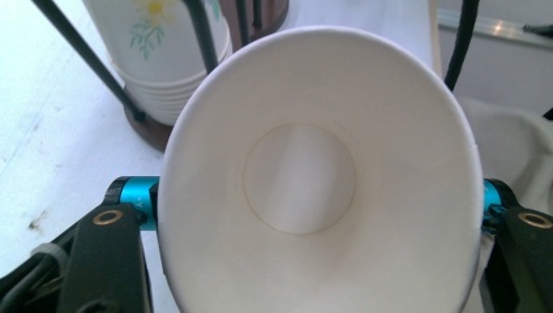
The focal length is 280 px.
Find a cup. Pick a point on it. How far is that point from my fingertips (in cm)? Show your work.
Where the fingertips would meet: at (300, 175), depth ≈ 11.4 cm
Cup: at (313, 183), depth ≈ 12.3 cm
Ahead = object depth − fingertip depth = 12.3 − 11.4 = 0.9 cm
Right of the fingertips ≈ 0.6 cm
Down from the fingertips ≈ 0.4 cm
Straight-line distance = √(ahead² + right² + down²) = √(0.9² + 0.6² + 0.4²) = 1.2 cm
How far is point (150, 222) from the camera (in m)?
0.078
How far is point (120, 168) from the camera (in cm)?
19.7
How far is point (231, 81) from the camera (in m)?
0.076
